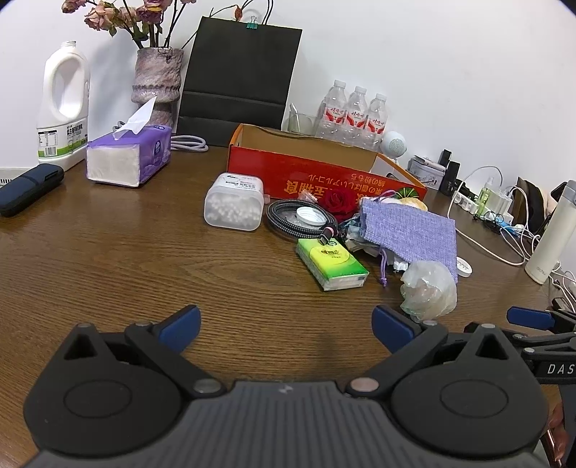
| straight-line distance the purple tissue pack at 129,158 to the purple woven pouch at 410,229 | 388 mm |
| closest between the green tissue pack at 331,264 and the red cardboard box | the green tissue pack |
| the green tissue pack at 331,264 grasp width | 71 mm |
